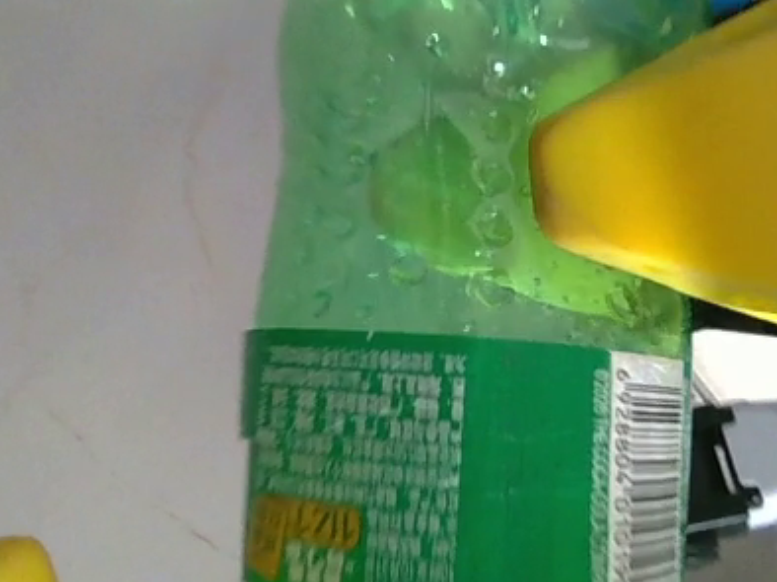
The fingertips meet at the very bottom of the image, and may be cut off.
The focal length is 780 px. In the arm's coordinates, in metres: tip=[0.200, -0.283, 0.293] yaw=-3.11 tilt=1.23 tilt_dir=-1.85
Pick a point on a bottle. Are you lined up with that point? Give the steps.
Bottle: pixel (462, 468)
Where the gripper would land if it went straight down: (436, 575)
Offset right in the picture ≈ -0.008 m (measured in the arm's xy plane; from this camera angle, the point appears right of the landing spot)
Offset up in the picture ≈ 0.006 m
Picture right, in the arm's axes = (cos(yaw), sin(yaw)) = (cos(-3.11), sin(-3.11)) = (-1.000, -0.032)
Picture up, in the arm's axes = (-sin(yaw), cos(yaw)) = (0.032, -1.000)
Move = offset right × picture right + offset up × picture up = -0.008 × (-1.000, -0.032) + 0.006 × (0.032, -1.000) = (0.008, -0.006) m
Target = tip + move = (0.200, -0.283) + (0.008, -0.006) = (0.208, -0.289) m
Length of the move = √(0.008² + (-0.006)²) = 0.010 m
Lined up (within 0.02 m)? 0.010 < 0.02, so yes
